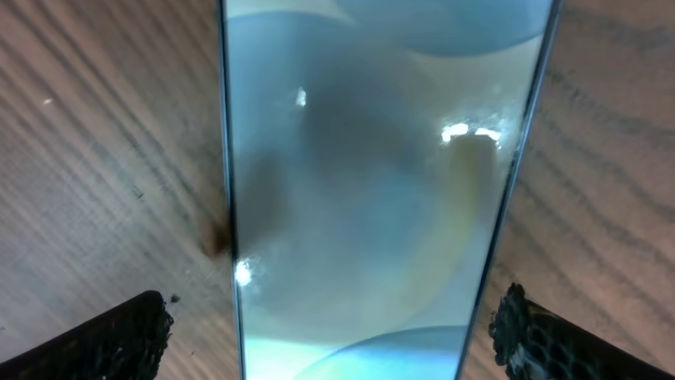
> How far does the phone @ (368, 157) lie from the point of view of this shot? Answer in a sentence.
The estimated depth of the phone @ (368, 157) from the camera is 3.5 in.
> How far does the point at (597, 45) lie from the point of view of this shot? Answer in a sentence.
The estimated depth of the point at (597, 45) from the camera is 3.4 in.
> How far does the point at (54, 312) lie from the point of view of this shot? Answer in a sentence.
The estimated depth of the point at (54, 312) from the camera is 4.8 in.
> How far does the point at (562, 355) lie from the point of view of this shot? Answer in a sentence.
The estimated depth of the point at (562, 355) from the camera is 2.8 in.
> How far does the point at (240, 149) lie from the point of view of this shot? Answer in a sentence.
The estimated depth of the point at (240, 149) from the camera is 3.5 in.
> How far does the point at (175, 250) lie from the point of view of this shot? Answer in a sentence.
The estimated depth of the point at (175, 250) from the camera is 4.4 in.
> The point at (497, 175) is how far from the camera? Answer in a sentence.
In camera coordinates, the point at (497, 175) has a depth of 3.6 in.
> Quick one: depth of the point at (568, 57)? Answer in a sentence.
From the viewpoint of this photo, the point at (568, 57) is 3.4 in away.
